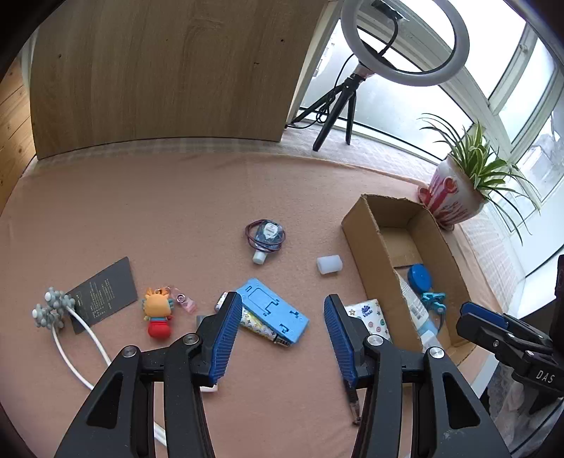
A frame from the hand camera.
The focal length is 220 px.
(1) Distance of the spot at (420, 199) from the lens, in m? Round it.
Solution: 0.47 m
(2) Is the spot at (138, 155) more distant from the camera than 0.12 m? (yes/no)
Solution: Yes
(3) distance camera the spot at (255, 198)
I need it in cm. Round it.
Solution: 30 cm
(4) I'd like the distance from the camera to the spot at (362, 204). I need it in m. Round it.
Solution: 0.27 m
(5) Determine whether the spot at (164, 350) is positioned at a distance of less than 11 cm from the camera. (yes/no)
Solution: Yes
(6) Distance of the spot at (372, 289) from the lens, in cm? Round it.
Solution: 25 cm
